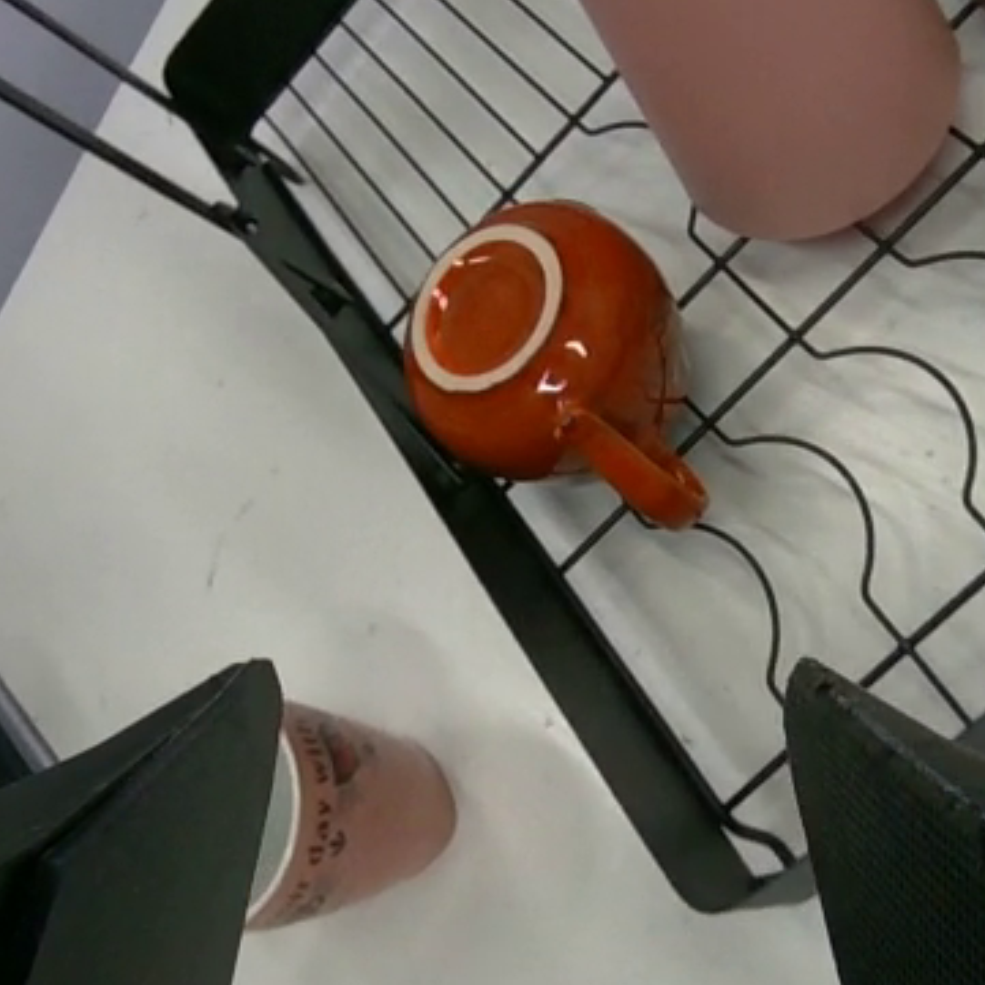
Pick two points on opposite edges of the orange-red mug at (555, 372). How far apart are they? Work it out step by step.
Physical span ~ 7.9 cm
Edges: (412, 397), (681, 352)
Span in the image = sqrt((681 - 412)**2 + (397 - 352)**2) = 273 px
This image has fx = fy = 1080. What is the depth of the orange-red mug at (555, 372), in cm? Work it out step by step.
Distance = focal length * physical span / span in the image = 1080 * 7.9 / 273 = 31.3 cm
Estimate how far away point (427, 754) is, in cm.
37.5
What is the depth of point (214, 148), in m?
0.430
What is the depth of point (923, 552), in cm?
28.4
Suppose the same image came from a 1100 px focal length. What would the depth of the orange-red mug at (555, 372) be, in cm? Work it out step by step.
Distance = focal length * physical span / span in the image = 1100 * 7.9 / 273 = 31.8 cm
